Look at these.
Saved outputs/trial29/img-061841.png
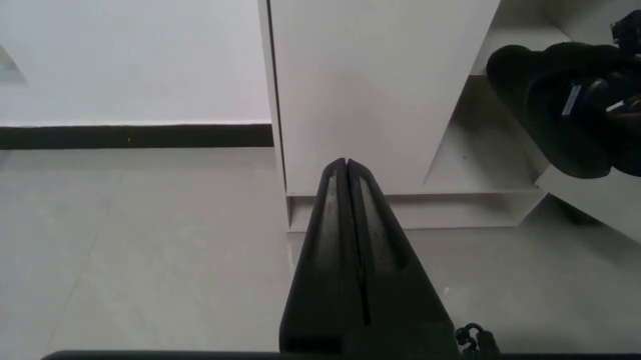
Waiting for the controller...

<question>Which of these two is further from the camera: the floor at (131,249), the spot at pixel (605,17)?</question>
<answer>The floor at (131,249).</answer>
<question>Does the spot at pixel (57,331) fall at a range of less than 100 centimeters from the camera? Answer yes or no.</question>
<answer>Yes.</answer>
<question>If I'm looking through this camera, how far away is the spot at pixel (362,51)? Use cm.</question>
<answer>32.6 centimeters.</answer>
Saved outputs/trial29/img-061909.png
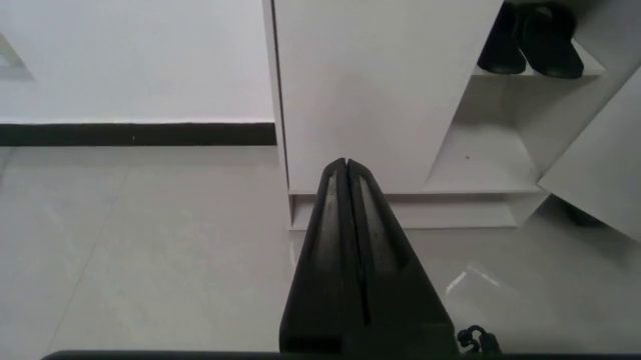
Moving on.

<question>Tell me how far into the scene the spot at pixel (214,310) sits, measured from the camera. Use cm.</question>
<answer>51.4 centimeters.</answer>
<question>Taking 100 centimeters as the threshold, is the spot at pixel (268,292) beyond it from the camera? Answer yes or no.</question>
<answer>No.</answer>
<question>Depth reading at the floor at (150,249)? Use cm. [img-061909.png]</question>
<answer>57.0 centimeters.</answer>
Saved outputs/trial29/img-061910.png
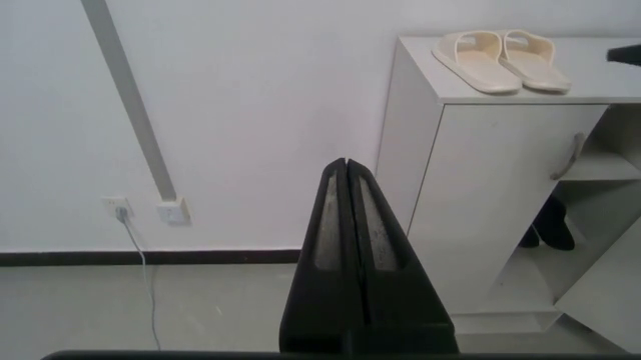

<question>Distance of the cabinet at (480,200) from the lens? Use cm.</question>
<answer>50.7 centimeters.</answer>
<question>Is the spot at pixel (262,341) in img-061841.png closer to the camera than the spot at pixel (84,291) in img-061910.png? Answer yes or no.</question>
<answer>Yes.</answer>
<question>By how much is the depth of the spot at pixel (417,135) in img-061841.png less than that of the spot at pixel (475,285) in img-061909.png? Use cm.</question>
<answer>14.1 centimeters.</answer>
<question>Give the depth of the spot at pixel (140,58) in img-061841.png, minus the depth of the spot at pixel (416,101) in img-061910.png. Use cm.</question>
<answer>7.6 centimeters.</answer>
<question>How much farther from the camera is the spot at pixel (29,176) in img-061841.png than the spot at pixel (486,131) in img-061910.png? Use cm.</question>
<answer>22.4 centimeters.</answer>
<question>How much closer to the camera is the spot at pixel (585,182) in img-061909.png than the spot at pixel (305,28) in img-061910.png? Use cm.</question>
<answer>10.8 centimeters.</answer>
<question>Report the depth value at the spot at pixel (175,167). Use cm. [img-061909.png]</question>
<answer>67.0 centimeters.</answer>
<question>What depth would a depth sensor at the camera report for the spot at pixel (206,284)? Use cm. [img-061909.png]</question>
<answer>53.8 centimeters.</answer>
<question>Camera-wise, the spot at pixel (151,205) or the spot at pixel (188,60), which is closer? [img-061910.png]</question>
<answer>The spot at pixel (188,60).</answer>
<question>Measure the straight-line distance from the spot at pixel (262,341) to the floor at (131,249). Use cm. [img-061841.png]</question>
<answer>28.1 centimeters.</answer>
